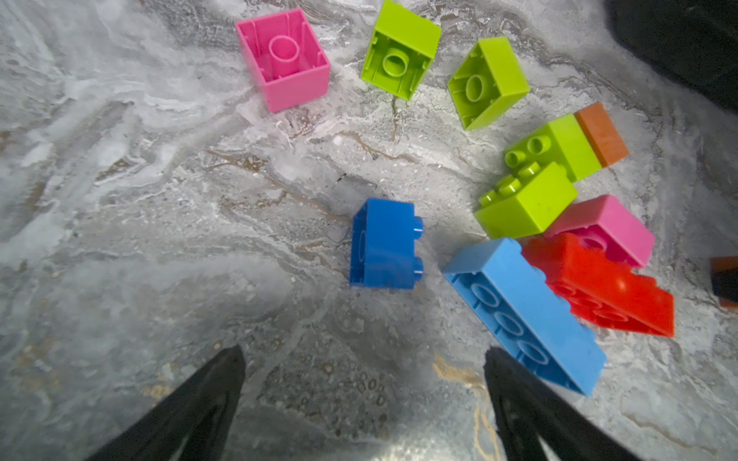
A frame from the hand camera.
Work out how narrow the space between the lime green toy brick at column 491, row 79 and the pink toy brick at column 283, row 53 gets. 78 mm
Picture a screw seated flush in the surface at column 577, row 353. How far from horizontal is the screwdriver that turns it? 89°
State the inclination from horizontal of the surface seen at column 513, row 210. 89°
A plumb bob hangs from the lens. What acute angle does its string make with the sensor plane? 72°
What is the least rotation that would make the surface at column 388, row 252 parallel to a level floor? 1°
